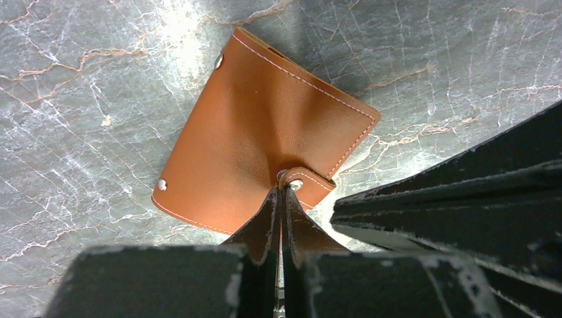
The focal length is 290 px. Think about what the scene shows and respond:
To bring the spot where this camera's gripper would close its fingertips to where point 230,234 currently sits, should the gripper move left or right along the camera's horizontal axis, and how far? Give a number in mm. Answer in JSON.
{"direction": "left", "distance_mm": 31}

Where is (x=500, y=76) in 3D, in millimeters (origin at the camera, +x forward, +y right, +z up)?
(147, 111, 43)

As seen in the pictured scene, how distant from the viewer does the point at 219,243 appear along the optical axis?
0.198 metres

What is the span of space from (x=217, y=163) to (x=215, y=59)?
0.050 meters

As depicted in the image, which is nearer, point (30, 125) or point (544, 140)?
point (544, 140)

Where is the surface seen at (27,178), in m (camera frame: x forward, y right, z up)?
(0.153, -0.139, -0.010)

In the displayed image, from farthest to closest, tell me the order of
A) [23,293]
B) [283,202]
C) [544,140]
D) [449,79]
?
[23,293] → [449,79] → [283,202] → [544,140]

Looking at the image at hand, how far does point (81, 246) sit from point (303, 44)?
0.187m

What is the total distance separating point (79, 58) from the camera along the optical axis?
0.400 ft

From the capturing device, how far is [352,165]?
170mm

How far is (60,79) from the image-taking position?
0.126 m

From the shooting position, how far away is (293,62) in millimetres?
124

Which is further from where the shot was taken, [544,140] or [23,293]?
[23,293]

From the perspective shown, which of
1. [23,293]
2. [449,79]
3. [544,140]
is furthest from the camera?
[23,293]

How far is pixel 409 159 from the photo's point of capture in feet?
0.564

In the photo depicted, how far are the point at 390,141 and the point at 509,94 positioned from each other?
67 millimetres

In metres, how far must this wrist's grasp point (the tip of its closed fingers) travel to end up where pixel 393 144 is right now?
0.071

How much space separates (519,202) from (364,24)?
97mm

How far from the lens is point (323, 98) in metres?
0.128

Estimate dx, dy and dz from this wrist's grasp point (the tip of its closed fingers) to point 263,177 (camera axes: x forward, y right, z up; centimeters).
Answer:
(0.0, -1.0, 0.9)

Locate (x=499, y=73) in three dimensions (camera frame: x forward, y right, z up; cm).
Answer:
(14.6, 11.0, 4.5)

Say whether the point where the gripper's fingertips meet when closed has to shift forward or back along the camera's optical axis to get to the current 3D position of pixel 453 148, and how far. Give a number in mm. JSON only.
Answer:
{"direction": "forward", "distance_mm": 21}

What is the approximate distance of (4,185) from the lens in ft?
0.505

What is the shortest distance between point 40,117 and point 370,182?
17.8 cm

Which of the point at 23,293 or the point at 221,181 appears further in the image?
the point at 23,293

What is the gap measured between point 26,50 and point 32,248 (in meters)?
0.133

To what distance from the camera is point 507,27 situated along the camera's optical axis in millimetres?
133
